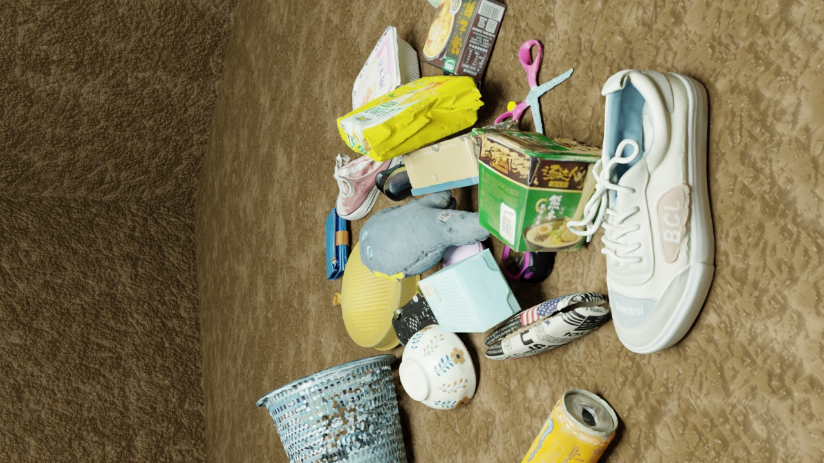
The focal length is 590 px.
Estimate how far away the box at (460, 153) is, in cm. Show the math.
Edge pixels: (404, 165), (517, 127)
Actual span ~ 15.0 cm
Span in the image = sqrt((517 - 404)**2 + (165 - 127)**2) = 119 px
Depth = focal length * actual span / span in the image = 590 * 15.0 / 119 = 74.4 cm
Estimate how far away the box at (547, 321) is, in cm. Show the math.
Edge pixels: (484, 354), (609, 308)
Actual span ~ 13.7 cm
Span in the image = sqrt((609 - 484)**2 + (354 - 308)**2) = 133 px
Depth = focal length * actual span / span in the image = 590 * 13.7 / 133 = 60.8 cm
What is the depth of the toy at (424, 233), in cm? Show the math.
Edge pixels: (370, 270), (476, 213)
Actual span ~ 16.5 cm
Span in the image = sqrt((476 - 370)**2 + (270 - 213)**2) = 120 px
Depth = focal length * actual span / span in the image = 590 * 16.5 / 120 = 81.1 cm
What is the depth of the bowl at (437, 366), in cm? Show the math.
Edge pixels: (438, 325), (438, 409)
Actual span ~ 11.1 cm
Span in the image = 409 - 325 = 84 px
Depth = focal length * actual span / span in the image = 590 * 11.1 / 84 = 78.0 cm
